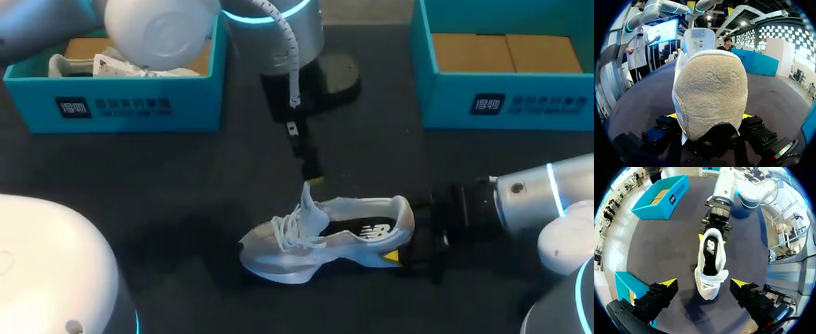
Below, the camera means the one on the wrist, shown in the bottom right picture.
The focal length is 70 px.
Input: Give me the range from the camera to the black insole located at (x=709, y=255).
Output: Roughly 0.300 m
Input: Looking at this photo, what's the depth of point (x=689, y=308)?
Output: Roughly 0.290 m
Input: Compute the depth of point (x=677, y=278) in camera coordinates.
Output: Roughly 0.316 m
